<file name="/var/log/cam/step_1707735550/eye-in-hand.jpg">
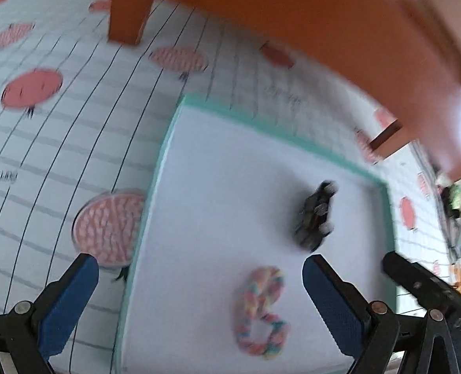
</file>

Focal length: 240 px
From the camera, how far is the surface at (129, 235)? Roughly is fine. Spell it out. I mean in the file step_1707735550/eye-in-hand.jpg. Eighteen centimetres.
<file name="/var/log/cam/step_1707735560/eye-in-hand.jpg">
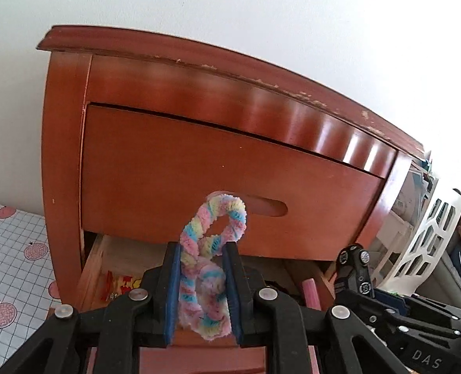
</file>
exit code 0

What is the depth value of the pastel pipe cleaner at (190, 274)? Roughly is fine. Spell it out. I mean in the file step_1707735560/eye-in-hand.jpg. Eleven centimetres.
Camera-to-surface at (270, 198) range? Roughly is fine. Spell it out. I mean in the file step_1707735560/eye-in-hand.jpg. Twenty-six centimetres.
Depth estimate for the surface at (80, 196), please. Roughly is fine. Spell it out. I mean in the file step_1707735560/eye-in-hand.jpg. Twenty-one centimetres.
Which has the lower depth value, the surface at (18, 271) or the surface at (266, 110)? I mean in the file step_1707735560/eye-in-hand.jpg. The surface at (266, 110).
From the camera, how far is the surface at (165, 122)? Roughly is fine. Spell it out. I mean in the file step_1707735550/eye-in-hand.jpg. Twenty-three centimetres.
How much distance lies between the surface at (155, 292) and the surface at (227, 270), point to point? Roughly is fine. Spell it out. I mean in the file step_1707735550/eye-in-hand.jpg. Six centimetres.
